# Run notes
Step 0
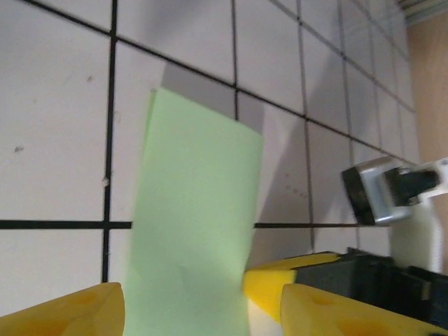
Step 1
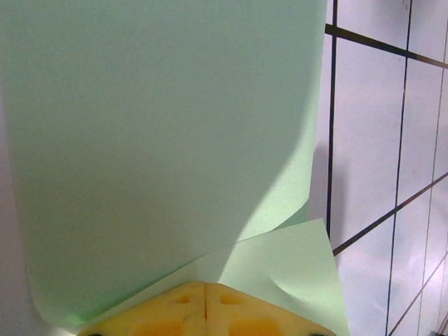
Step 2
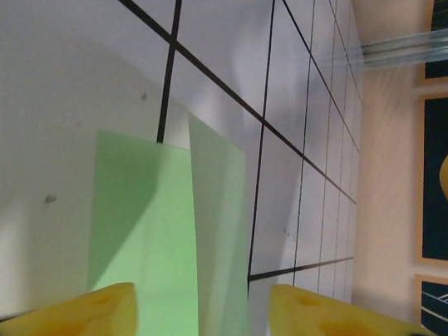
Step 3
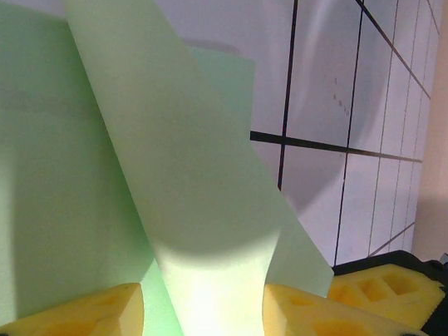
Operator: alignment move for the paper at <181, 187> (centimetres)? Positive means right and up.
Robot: (-0.5, 3.4)
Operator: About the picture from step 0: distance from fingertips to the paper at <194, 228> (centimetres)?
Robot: 10.5
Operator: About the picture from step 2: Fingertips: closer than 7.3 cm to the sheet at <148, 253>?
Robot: yep
